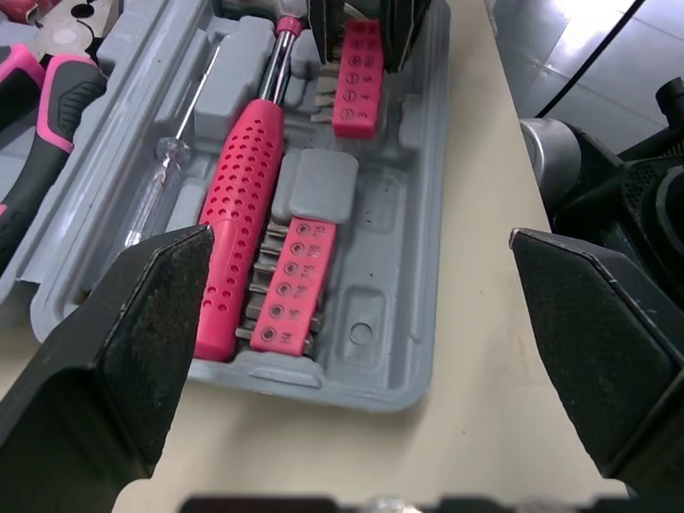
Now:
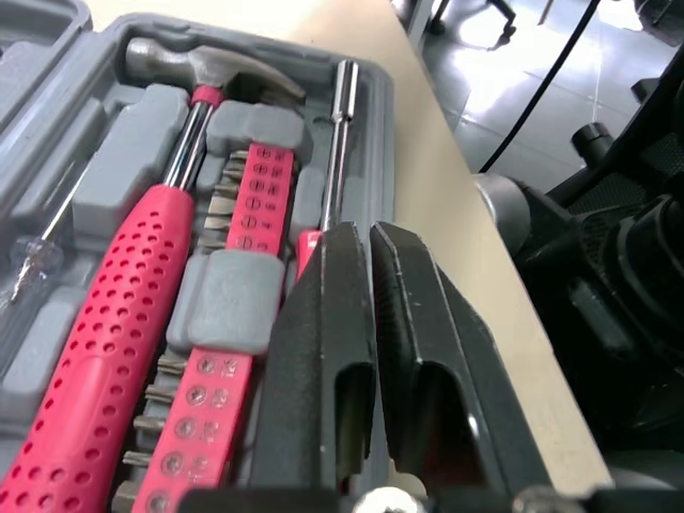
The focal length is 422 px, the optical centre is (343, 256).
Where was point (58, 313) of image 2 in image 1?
[193, 192]
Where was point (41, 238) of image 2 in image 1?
[176, 139]
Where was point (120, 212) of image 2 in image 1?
[230, 119]
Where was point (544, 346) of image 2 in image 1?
hidden
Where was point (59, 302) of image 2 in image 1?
[192, 185]
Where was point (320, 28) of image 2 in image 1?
out of view
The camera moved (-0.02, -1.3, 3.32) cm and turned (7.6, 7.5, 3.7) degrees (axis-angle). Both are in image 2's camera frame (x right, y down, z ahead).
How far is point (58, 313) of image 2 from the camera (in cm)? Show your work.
Same point in image 1: (193, 192)
Lens distortion: small
Without the rotation = (193, 192) rotated by (-7.6, -7.5, -3.7) degrees = (127, 259)
Parallax in x = 127 − 58 = 69 px
Pixels from centre = 127 − 343 = -216 px
Depth = (focal length × move right − pixels from centre × move ahead) / parallax = (422 × (-0.02) − (-216) × 3.32) / 69 = (-8.44 − (-717.12)) / 69 = 708.68 / 69 = 10.3 cm
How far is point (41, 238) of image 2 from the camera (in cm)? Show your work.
Same point in image 1: (176, 139)
Lens distortion: small
Without the rotation = (176, 139) rotated by (-7.6, -7.5, -3.7) degrees = (108, 205)
Parallax in x = 108 − 41 = 67 px
Pixels from centre = 108 − 343 = -235 px
Depth = (focal length × move right − pixels from centre × move ahead) / parallax = (422 × (-0.02) − (-235) × 3.32) / 67 = (-8.44 − (-780.2)) / 67 = 771.76 / 67 = 11.5 cm
